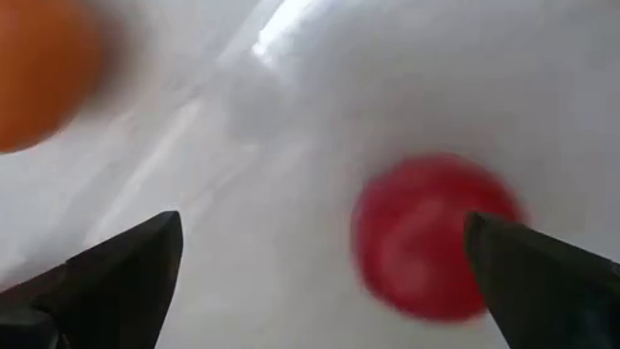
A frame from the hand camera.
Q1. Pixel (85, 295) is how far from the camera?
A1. 6.4 centimeters

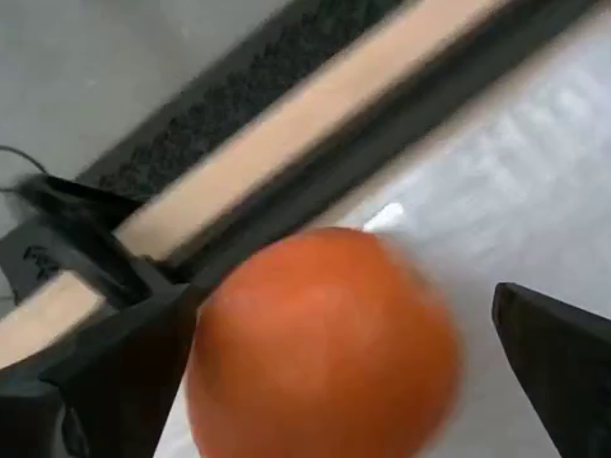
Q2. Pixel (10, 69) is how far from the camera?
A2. 125.5 centimeters

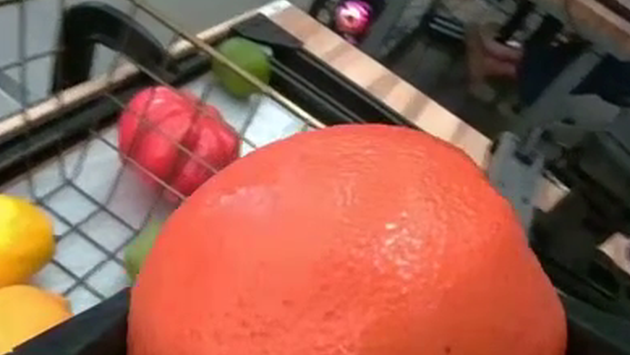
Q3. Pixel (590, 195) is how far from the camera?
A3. 46.0 centimeters

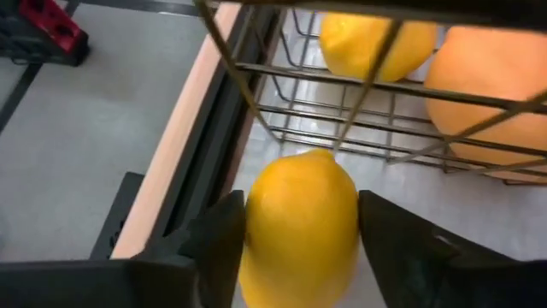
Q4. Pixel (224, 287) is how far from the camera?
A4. 7.8 centimeters

